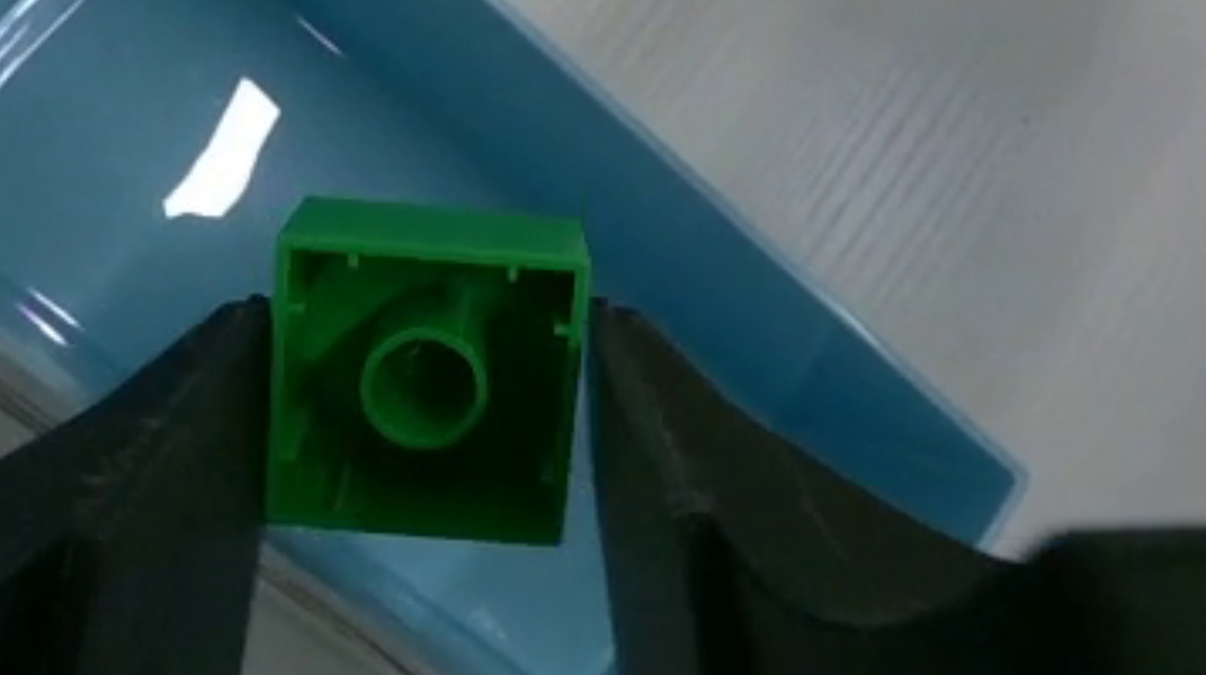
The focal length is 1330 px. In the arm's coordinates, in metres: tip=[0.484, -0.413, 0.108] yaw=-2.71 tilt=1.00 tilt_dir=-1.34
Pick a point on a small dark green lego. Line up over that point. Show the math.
Small dark green lego: at (423, 322)
Where the gripper would land: (426, 328)
Gap right in the picture ≈ -0.004 m
Gap up in the picture ≈ 0.001 m
Picture right, in the arm's axes = (cos(yaw), sin(yaw)) = (cos(-2.71), sin(-2.71)) = (-0.908, -0.418)
Picture up, in the arm's axes = (-sin(yaw), cos(yaw)) = (0.418, -0.908)
Move = gap right * picture right + gap up * picture up = -0.004 * (-0.908, -0.418) + 0.001 * (0.418, -0.908) = (0.004, 0.001) m
New position = tip + move = (0.484, -0.413) + (0.004, 0.001) = (0.488, -0.412) m
Distance to move = sqrt(0.004^2 + 0.001^2) = 0.004 m
Lined up to begin with (within 0.02 m)? 0.004 < 0.02, so yes
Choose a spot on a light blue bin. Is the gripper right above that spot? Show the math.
Light blue bin: at (160, 25)
Where the gripper would land: (426, 328)
Gap right in the picture ≈ -0.024 m
Gap up in the picture ≈ 0.050 m
Picture right, in the arm's axes = (cos(yaw), sin(yaw)) = (cos(-2.71), sin(-2.71)) = (-0.908, -0.418)
Picture up, in the arm's axes = (-sin(yaw), cos(yaw)) = (0.418, -0.908)
Move = gap right * picture right + gap up * picture up = -0.024 * (-0.908, -0.418) + 0.050 * (0.418, -0.908) = (0.043, -0.035) m
New position = tip + move = (0.484, -0.413) + (0.043, -0.035) = (0.527, -0.448) m
Distance to move = sqrt(0.043^2 + (-0.035)^2) = 0.055 m
Lined up (within 0.02 m)? 0.055 >= 0.02, so no
